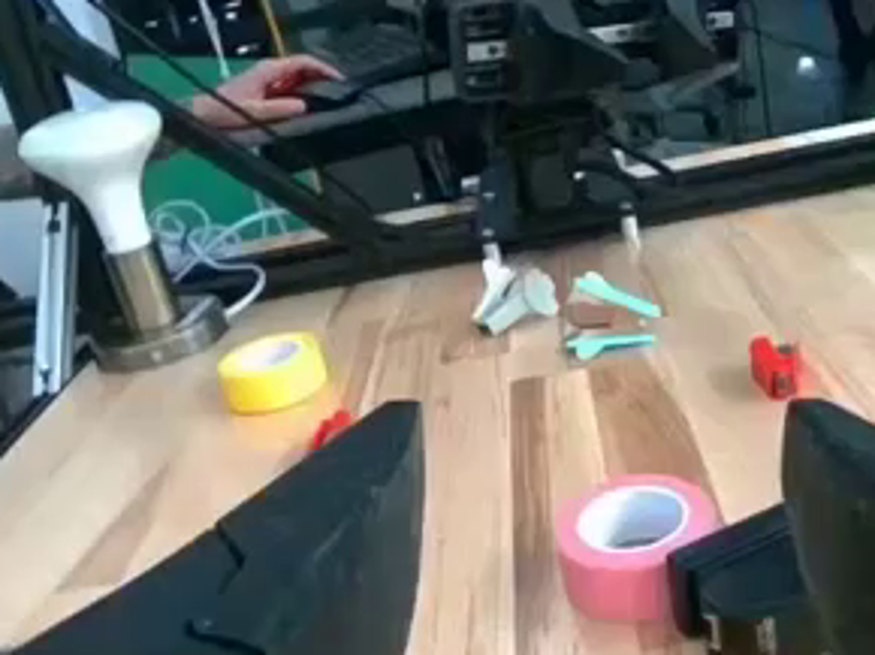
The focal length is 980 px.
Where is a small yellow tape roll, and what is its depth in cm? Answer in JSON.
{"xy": [270, 369], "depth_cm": 57.4}
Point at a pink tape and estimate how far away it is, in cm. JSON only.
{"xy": [644, 514], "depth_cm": 37.3}
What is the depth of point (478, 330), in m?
0.635
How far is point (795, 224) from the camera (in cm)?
70.2
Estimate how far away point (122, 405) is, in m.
0.629
